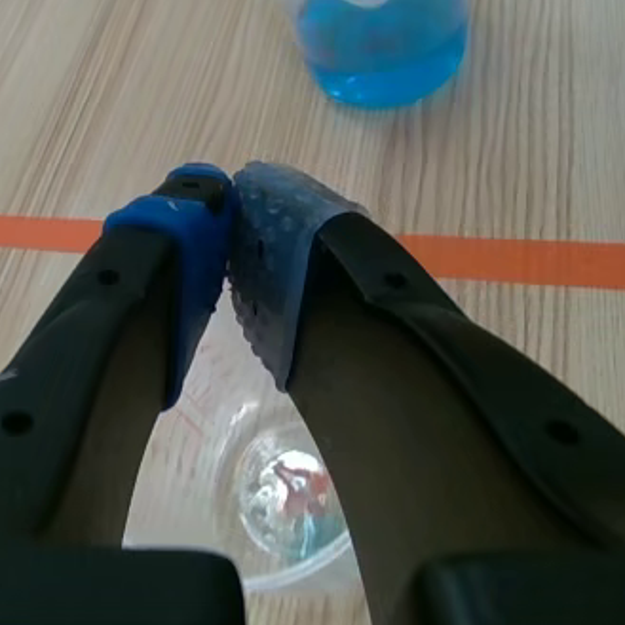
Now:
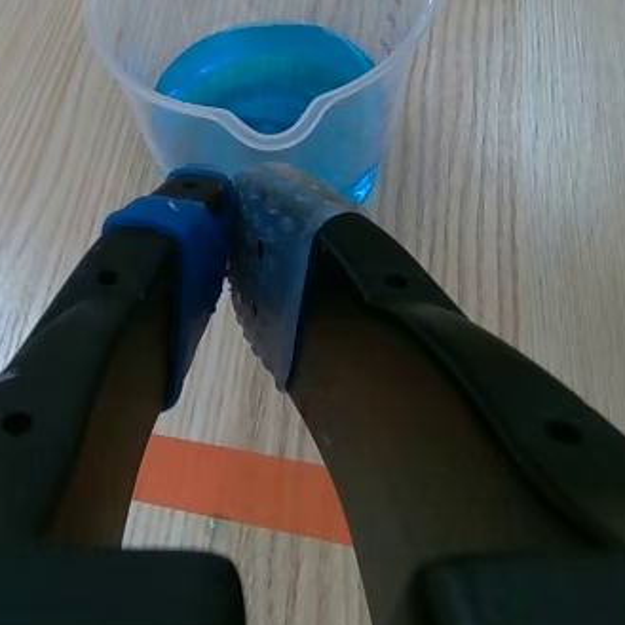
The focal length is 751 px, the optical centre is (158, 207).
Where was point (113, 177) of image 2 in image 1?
[273, 83]
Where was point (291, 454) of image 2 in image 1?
[408, 231]
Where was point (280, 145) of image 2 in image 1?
[374, 2]
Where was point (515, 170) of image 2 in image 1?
[573, 40]
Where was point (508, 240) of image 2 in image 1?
[566, 85]
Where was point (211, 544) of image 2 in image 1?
hidden
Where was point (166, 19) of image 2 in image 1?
out of view
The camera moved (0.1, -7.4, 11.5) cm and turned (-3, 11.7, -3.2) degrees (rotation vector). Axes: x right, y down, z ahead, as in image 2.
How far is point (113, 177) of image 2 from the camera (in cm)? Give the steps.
In image 1: (273, 83)
Lens distortion: small
With the camera's turn undone = (273, 83) rotated by (3, -11.7, 3.2) degrees = (127, 46)
Parallax in y = 46 - 177 = -131 px
Pixels from centre = 46 - 207 = -161 px
Depth = (focal length * move down - pixels from centre * move ahead) / parallax = (751 * (-7.4) - (-161) * 11.5) / (-131) = (-5557.4 - (-1851.5)) / (-131) = -3705.9 / (-131) = 28.3 cm
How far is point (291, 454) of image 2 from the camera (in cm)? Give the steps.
In image 1: (408, 231)
Lens distortion: small
With the camera's turn undone = (408, 231) rotated by (3, -11.7, 3.2) degrees = (246, 200)
Parallax in y = 200 - 454 = -254 px
Pixels from centre = 200 - 207 = -7 px
Depth = (focal length * move down - pixels from centre * move ahead) / parallax = (751 * (-7.4) - (-7) * 11.5) / (-254) = (-5557.4 - (-80.5)) / (-254) = -5476.9 / (-254) = 21.6 cm
